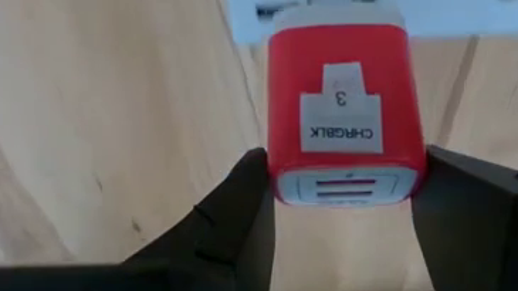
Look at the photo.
Suppose the image is mirrored across its horizontal midline. Is the red USB wall charger then right or left of centre?
Right.
Using clock directions with 12 straight ahead, is the red USB wall charger nearer 3 o'clock or 9 o'clock for someone in front of the camera facing it?
9 o'clock.
